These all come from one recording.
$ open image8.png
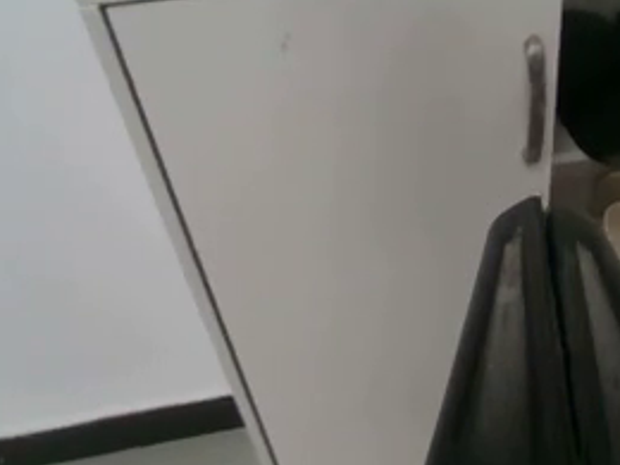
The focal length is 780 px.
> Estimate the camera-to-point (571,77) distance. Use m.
0.627 m
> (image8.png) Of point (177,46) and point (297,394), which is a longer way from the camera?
point (297,394)
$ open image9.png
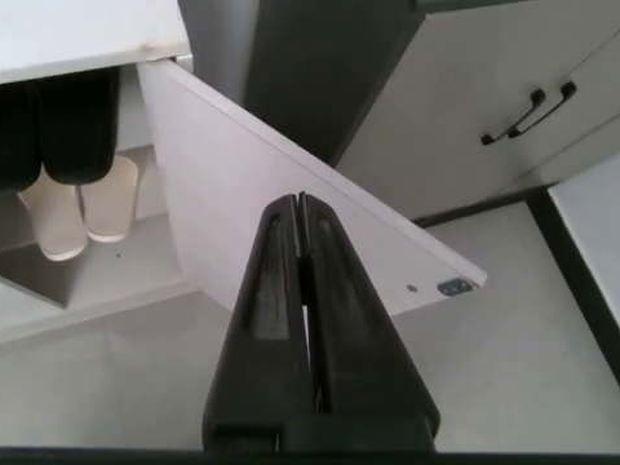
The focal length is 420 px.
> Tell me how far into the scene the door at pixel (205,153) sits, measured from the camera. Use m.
0.345 m
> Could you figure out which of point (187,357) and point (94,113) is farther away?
point (187,357)
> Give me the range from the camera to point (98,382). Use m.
0.927 m
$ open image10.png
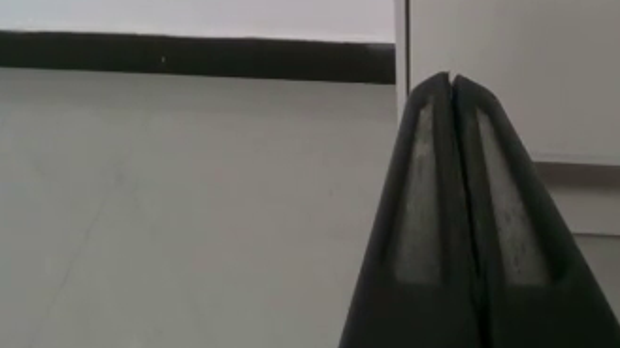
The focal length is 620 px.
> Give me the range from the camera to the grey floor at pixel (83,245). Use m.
0.816 m
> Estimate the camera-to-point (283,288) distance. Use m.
0.740 m
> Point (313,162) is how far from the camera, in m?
0.857 m
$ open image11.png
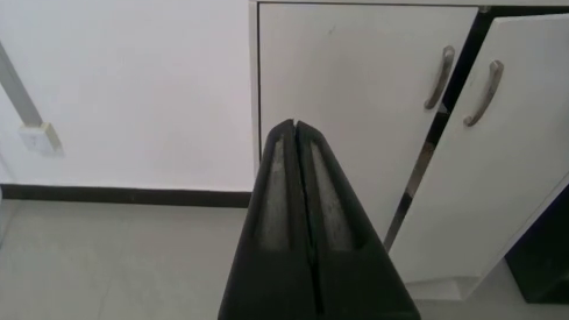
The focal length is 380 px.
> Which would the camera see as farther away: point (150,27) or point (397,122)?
point (150,27)
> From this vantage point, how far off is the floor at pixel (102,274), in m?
0.996 m
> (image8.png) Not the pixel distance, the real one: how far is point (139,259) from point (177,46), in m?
0.514 m
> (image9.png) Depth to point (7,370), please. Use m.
0.918 m
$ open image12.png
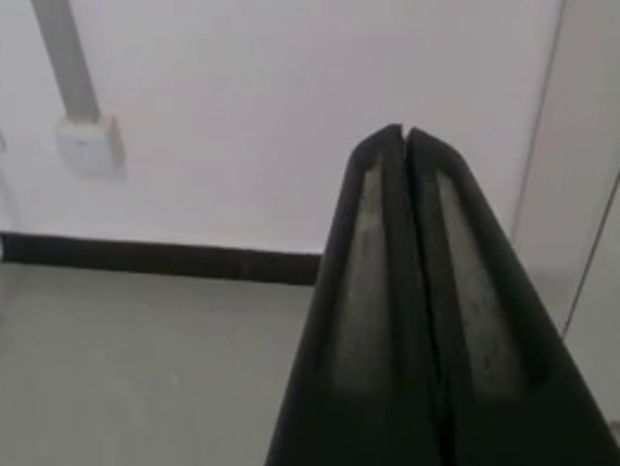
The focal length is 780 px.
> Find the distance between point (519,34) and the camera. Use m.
0.841 m
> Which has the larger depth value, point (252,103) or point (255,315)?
point (255,315)
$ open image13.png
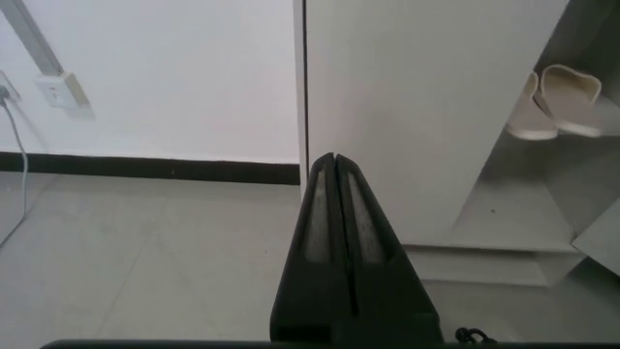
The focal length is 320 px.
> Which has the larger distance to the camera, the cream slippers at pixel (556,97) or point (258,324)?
point (258,324)
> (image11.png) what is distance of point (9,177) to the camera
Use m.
1.064 m
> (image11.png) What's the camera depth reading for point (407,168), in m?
0.630 m
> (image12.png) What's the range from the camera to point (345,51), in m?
0.884 m
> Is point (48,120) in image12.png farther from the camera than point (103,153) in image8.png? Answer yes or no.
yes
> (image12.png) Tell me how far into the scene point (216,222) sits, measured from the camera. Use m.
1.131 m
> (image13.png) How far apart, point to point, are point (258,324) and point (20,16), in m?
0.749 m
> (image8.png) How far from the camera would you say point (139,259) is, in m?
0.919 m
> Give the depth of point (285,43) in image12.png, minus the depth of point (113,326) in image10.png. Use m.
0.148 m
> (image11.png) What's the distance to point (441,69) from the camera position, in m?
0.487 m
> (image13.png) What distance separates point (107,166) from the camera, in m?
0.875 m
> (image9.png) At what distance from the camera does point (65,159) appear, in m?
0.448 m
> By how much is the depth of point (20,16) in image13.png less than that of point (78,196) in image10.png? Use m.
0.262 m
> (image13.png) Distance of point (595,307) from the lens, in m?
0.644 m
